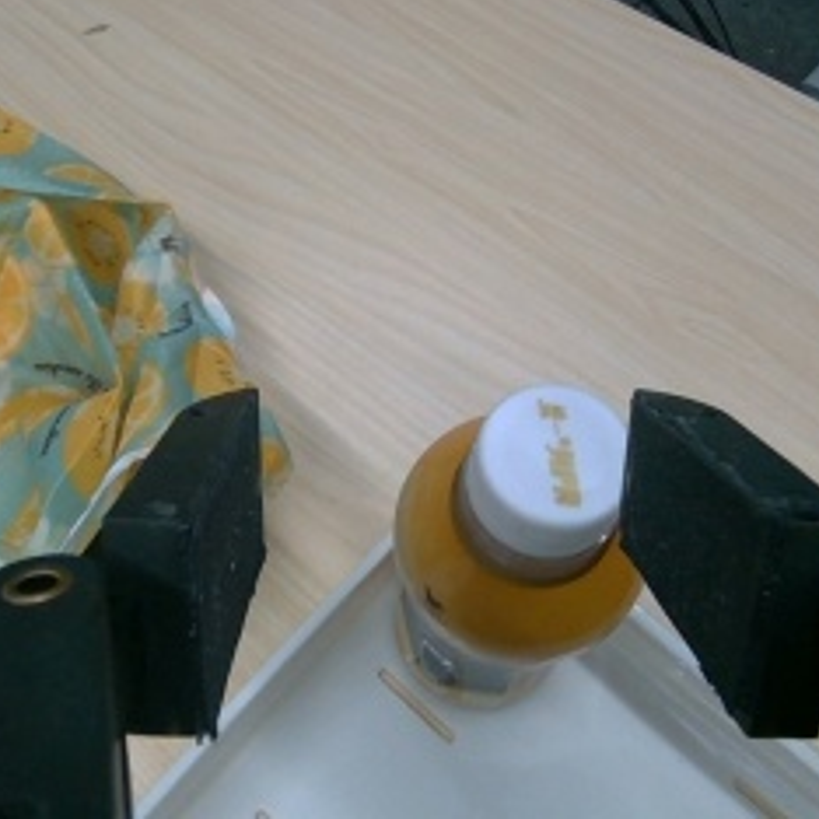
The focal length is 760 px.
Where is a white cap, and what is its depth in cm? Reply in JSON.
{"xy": [544, 470], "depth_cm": 13.8}
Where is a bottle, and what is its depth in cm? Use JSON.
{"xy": [519, 575], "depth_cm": 15.5}
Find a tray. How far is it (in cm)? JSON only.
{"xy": [341, 743], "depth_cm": 27.1}
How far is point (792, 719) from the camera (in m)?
0.075
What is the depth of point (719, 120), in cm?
40.7
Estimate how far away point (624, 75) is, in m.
0.424
